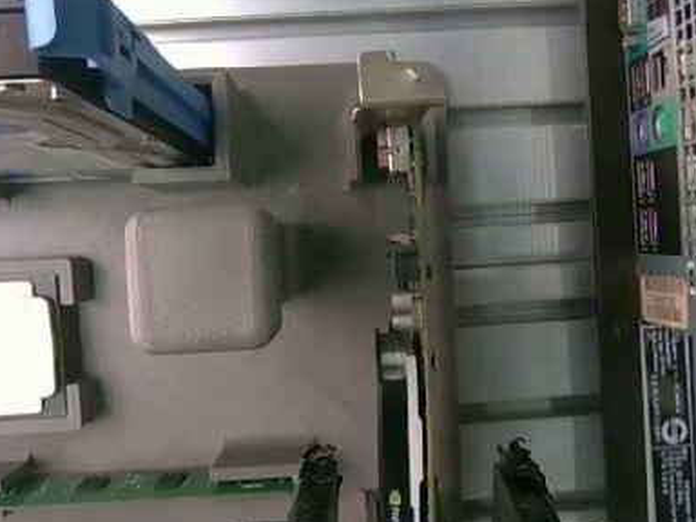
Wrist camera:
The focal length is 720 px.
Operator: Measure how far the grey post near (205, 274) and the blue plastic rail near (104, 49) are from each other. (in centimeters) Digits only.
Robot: 4.6
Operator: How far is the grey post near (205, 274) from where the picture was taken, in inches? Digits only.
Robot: 5.6
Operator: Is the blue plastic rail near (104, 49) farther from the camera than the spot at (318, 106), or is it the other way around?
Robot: spot at (318, 106)
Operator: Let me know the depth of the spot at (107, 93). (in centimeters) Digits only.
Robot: 15.1
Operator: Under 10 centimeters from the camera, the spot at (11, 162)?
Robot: No
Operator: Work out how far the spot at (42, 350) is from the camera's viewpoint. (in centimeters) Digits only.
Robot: 26.7
